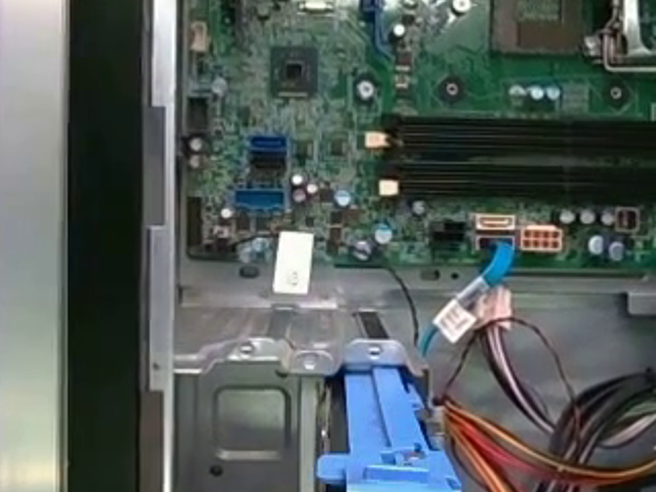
- the spot at column 152, row 421 z distance from camera (cm): 22.1
- lens-to-spot at column 402, row 454 distance (cm): 15.0
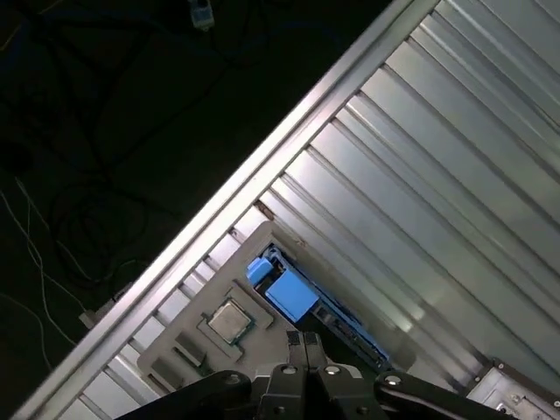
- the spot at column 48, row 164 z distance from camera (cm): 118.4
- lens-to-spot at column 38, row 221 distance (cm): 119.3
